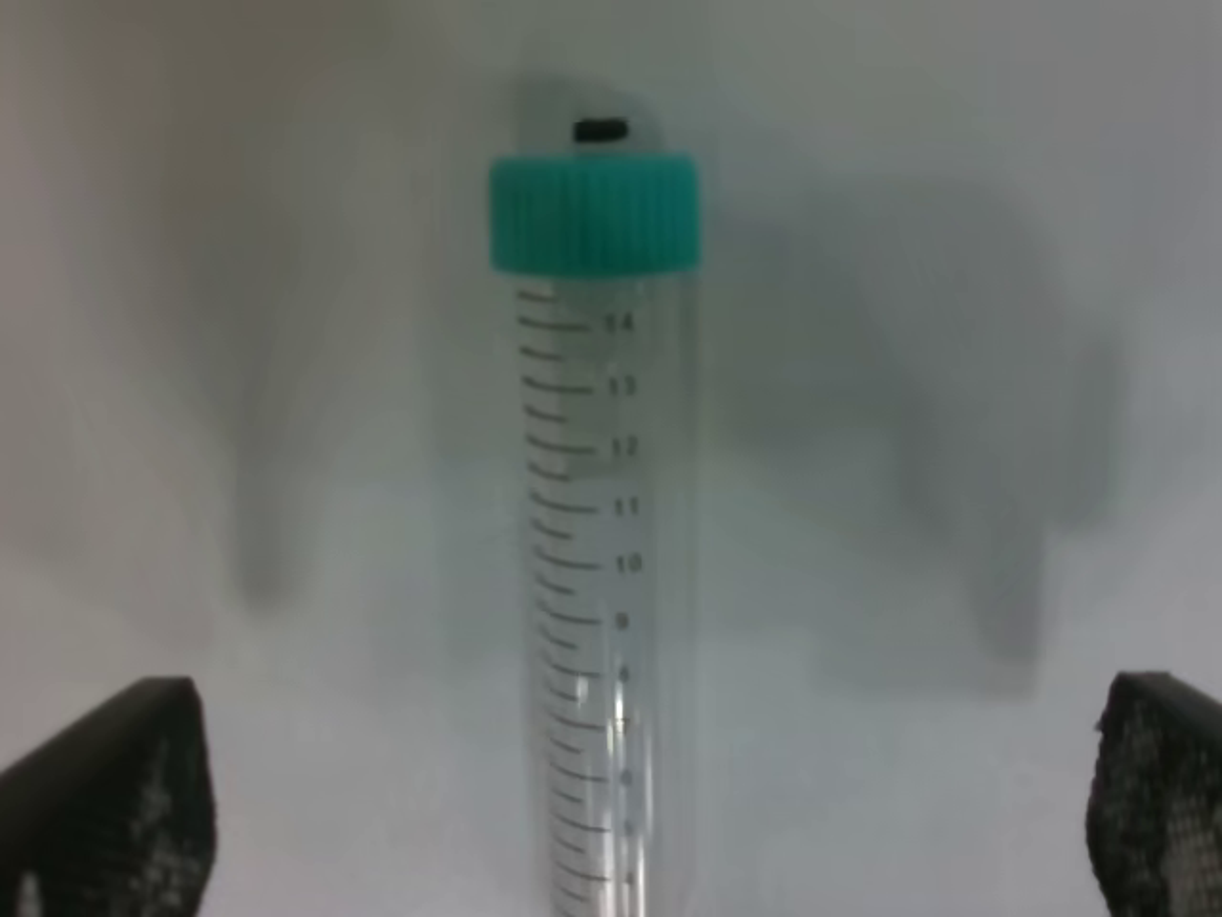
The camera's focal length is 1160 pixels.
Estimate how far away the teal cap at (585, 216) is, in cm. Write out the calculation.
True span ≈ 2.1 cm
Edge pixels: (491, 216), (699, 216)
Span in pixels = 699 - 491 = 208 px
Distance = focal length × true span / span in pixels = 1160 × 2.1 / 208 = 11.7 cm
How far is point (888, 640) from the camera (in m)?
0.141
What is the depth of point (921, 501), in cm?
13.6
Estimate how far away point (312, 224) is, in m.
0.128
